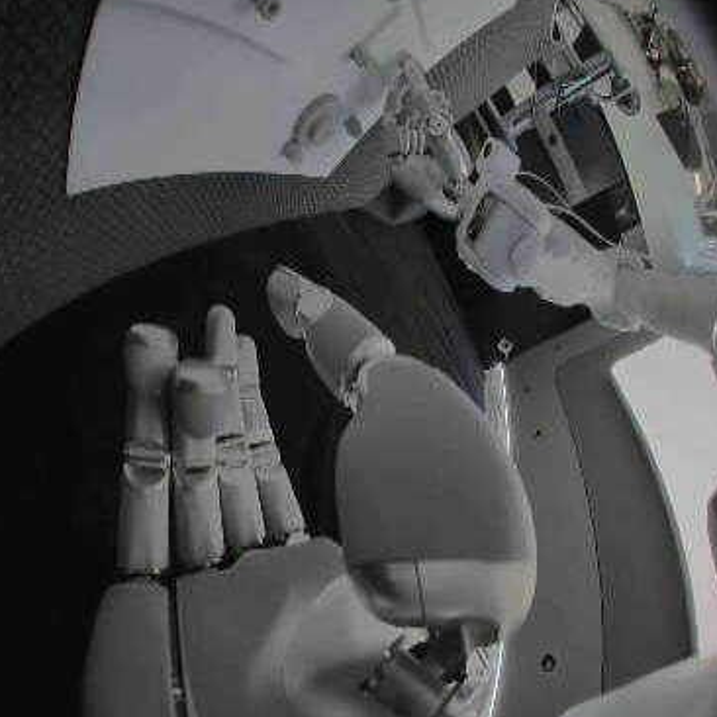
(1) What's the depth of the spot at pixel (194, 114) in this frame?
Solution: The depth is 135 mm.
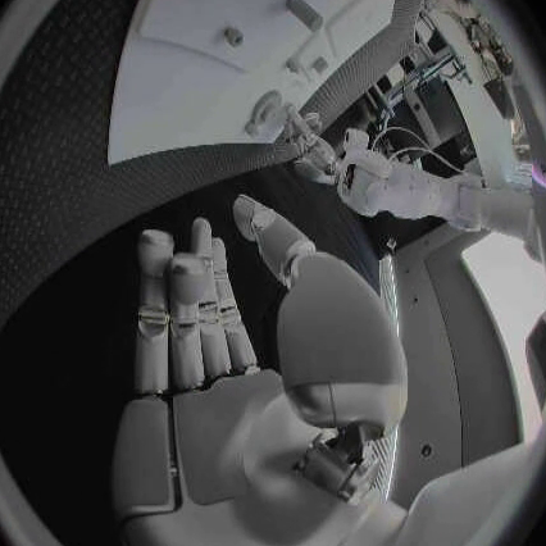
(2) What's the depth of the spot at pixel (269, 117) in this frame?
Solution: The depth is 243 mm.
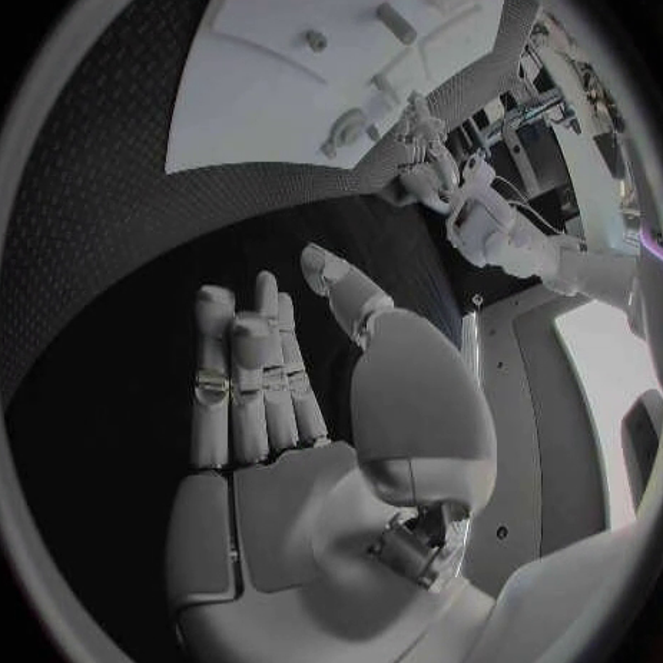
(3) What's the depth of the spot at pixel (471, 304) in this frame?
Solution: The depth is 2388 mm.
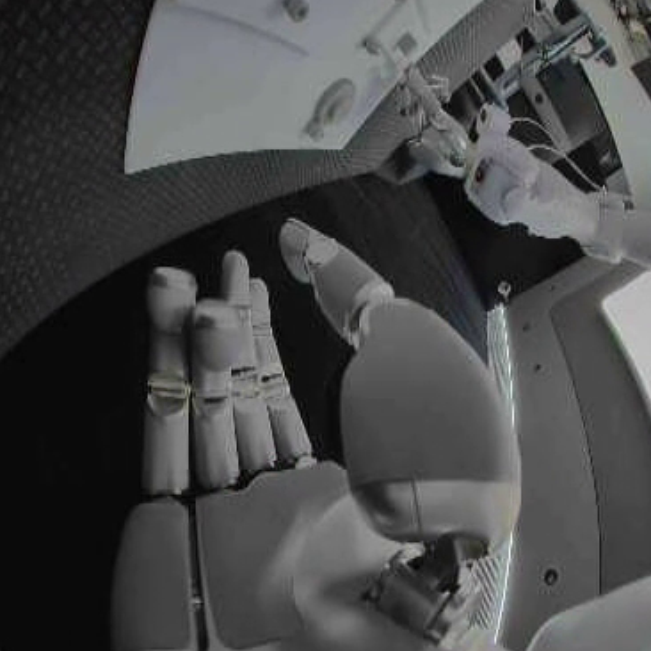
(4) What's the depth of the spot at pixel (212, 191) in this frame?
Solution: The depth is 242 mm.
